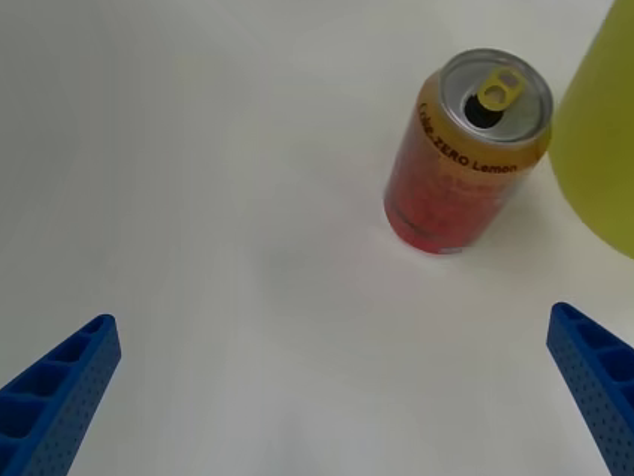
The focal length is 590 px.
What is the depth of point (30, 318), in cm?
30.6
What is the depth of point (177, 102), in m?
0.394
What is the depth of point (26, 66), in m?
0.388
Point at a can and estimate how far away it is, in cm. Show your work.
Pixel: (476, 129)
Opposite edges: (407, 130), (525, 173)
Span in the image = √((525 - 407)² + (173 - 130)²) = 126 px
Real span ≈ 6.0 cm
Depth = focal length × real span / span in the image = 590 × 6.0 / 126 = 28.1 cm
